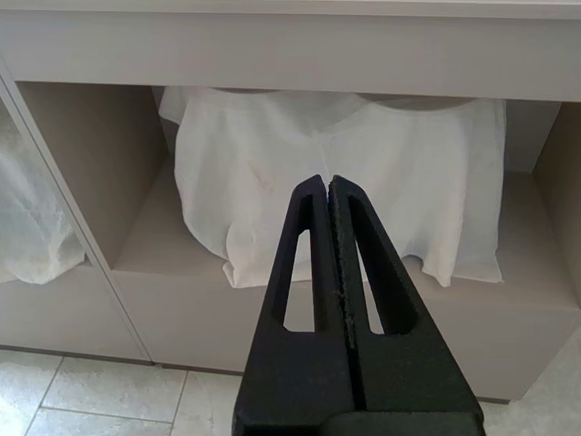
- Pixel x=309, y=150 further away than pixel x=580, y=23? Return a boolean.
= true
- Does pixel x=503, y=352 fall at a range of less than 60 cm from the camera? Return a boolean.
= false
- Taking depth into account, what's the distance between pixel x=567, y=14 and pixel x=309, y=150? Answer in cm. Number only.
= 38
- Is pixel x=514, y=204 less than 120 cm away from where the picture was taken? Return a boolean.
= true
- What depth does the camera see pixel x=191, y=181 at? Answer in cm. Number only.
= 78
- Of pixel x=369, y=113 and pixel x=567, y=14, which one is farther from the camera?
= pixel x=369, y=113
